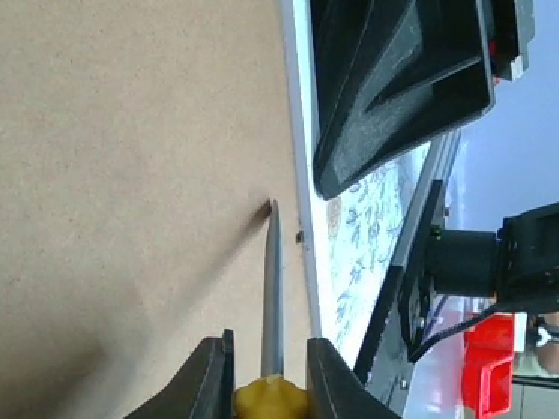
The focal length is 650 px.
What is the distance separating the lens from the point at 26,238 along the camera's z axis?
115 millimetres

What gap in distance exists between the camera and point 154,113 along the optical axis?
0.153 m

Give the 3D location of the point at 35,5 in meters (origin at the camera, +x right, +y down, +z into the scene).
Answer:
(-0.043, -0.036, 0.116)

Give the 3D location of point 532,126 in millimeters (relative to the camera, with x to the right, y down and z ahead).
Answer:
(328, -106, 845)

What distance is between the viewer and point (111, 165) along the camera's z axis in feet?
0.454

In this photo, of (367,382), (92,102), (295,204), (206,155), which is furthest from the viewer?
(367,382)

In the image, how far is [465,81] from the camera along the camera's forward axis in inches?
10.30

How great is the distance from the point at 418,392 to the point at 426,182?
0.216m

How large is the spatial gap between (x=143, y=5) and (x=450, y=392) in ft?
2.828

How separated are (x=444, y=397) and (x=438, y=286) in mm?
330

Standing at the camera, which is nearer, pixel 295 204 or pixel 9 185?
pixel 9 185

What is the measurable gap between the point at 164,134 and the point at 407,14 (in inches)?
4.44

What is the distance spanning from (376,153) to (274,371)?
0.453 feet

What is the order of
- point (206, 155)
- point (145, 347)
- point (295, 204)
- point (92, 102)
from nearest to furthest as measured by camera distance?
1. point (92, 102)
2. point (145, 347)
3. point (206, 155)
4. point (295, 204)

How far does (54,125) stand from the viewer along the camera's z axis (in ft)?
0.399

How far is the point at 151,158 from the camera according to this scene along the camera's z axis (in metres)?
0.153

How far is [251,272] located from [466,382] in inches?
37.39

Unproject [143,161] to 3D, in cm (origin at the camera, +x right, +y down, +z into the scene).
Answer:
(-3.1, -1.1, 15.0)

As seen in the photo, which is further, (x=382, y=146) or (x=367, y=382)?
(x=367, y=382)

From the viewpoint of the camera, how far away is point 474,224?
0.956 metres

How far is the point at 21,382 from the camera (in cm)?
11.5

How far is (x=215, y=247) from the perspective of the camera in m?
0.187
